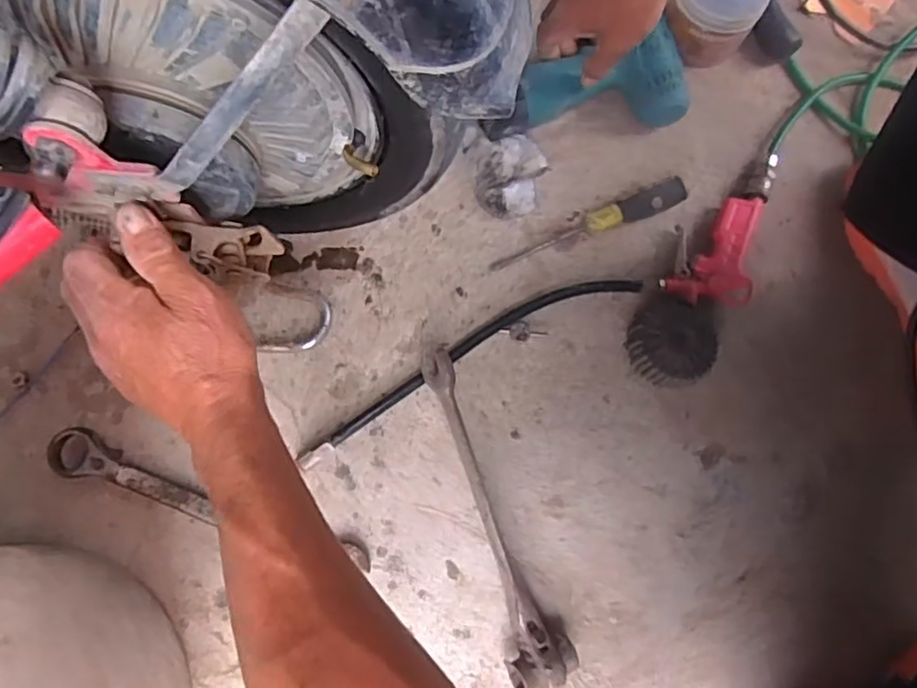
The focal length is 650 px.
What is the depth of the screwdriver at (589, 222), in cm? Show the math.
Edge pixels: (490, 266), (687, 188)
True size across the line of sight ≈ 19.3 cm
Size in pixels = √((687 - 490)² + (266 - 188)²) = 212 px
Depth = focal length · true size / size in pixels = 650 · 19.3 / 212 = 59.2 cm
